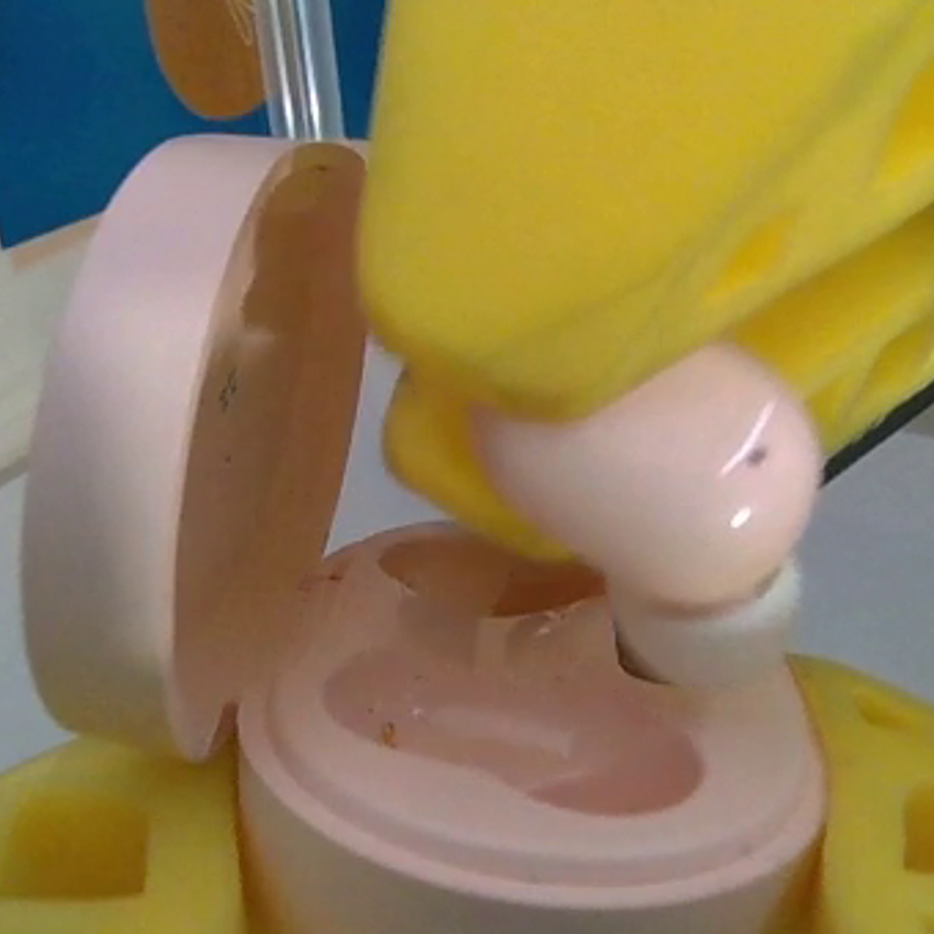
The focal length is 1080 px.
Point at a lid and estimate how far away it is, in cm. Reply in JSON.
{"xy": [221, 534], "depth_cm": 8.0}
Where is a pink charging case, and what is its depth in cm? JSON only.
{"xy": [482, 809], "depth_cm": 5.8}
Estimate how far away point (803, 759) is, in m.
0.07
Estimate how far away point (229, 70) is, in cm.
78.9
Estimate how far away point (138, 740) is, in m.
0.06
